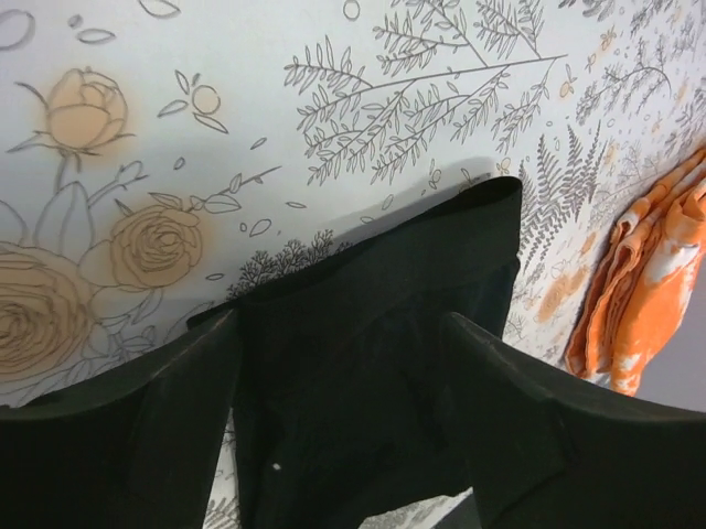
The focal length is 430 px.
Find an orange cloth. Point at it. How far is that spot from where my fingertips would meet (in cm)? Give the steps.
Where the fingertips would meet: pixel (340, 320), depth: about 14.9 cm
Orange cloth: pixel (640, 287), depth: about 38.9 cm
Ahead = object depth - fingertip depth = 38.9 - 14.9 = 24.0 cm
Right of the fingertips: about 27.0 cm
Down from the fingertips: about -0.1 cm
Distance = sqrt(ahead^2 + right^2 + down^2) = sqrt(24.0^2 + 27.0^2 + (-0.1)^2) = 36.1 cm
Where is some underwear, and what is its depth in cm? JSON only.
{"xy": [375, 298], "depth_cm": 17.8}
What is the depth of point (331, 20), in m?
0.131
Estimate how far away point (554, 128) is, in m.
0.245
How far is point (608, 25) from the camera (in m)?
0.235
